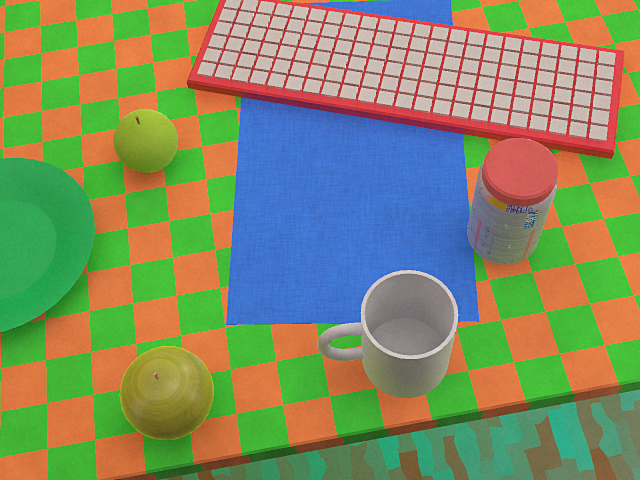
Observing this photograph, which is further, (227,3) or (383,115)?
(227,3)

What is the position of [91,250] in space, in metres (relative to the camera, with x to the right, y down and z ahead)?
(-0.217, 0.010, 0.807)

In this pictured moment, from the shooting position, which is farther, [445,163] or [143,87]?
[143,87]

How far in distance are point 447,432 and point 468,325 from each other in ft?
2.208

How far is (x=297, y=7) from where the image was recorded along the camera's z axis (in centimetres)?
92.0

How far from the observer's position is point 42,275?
0.792m

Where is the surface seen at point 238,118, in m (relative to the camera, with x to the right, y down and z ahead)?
(-0.084, -0.125, 0.873)

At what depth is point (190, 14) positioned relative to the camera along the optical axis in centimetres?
94.7

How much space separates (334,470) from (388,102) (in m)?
0.715

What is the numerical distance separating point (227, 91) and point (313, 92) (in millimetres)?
91

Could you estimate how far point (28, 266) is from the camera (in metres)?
0.798

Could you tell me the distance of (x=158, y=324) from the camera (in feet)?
2.514

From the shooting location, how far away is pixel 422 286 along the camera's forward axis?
2.264 ft

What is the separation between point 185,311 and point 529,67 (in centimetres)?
42.3

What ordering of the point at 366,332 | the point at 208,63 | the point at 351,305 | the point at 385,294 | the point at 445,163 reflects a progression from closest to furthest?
the point at 366,332
the point at 385,294
the point at 351,305
the point at 445,163
the point at 208,63

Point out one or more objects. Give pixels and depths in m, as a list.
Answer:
- mug (402, 328): 0.747 m
- keyboard (414, 73): 0.868 m

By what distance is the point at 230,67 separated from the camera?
0.885 meters

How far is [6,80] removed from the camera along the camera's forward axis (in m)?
0.915
